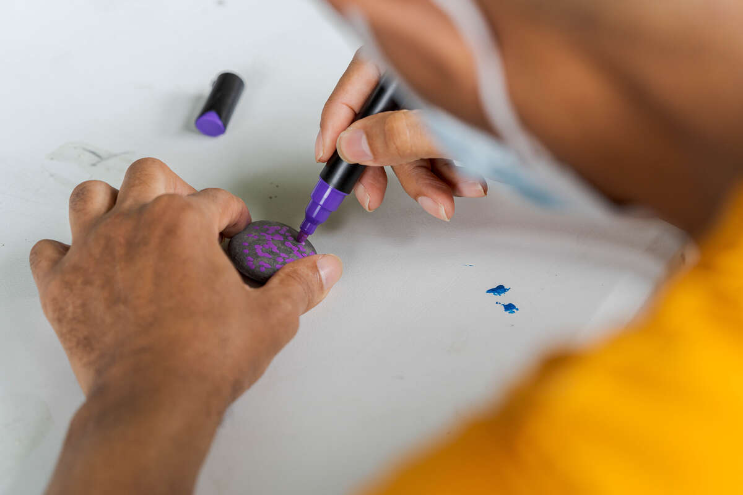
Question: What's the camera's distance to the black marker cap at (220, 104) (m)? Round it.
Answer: Close to 0.49 m.

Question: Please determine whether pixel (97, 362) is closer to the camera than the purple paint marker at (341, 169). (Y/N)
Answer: Y

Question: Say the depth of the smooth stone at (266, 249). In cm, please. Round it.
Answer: It's 42 cm away.

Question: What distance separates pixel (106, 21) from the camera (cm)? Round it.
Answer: Depth: 55 cm.

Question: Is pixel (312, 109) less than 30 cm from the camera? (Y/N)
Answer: N

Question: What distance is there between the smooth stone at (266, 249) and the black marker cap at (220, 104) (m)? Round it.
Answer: Close to 0.11 m.

